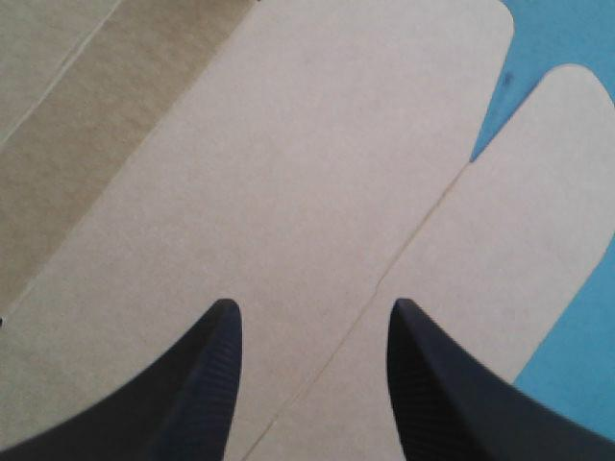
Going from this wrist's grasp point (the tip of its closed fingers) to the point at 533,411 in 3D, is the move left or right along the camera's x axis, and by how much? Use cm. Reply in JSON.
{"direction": "right", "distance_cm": 3.3}

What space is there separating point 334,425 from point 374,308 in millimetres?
78

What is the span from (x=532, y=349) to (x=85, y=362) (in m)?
0.292

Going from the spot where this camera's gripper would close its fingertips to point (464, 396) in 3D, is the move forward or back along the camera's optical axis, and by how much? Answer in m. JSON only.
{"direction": "back", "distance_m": 0.045}

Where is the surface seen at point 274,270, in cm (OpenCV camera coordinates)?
(-2.2, 4.2, 32.2)

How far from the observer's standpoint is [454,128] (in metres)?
0.326

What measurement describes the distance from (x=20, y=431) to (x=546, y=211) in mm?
376

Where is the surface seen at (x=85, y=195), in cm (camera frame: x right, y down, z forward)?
(-15.6, -0.9, 33.8)

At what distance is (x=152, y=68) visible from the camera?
34.7cm

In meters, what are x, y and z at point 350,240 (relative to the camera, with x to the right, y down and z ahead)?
(0.030, 0.022, 0.321)

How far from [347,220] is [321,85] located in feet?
0.323

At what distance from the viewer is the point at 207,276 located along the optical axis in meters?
0.324

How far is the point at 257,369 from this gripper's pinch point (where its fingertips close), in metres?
0.207

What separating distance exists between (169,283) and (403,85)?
212 millimetres

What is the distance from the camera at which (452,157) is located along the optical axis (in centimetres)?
32.4

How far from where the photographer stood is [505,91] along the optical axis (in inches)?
12.88

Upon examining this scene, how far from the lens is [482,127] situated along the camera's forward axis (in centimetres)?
32.5

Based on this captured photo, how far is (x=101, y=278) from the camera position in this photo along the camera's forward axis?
0.329 meters

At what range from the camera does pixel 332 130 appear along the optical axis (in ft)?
1.094

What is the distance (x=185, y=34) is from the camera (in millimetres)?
349

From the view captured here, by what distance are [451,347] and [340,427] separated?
0.238 m

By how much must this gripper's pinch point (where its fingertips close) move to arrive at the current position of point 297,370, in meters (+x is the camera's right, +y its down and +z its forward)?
(-0.007, 0.074, 0.188)
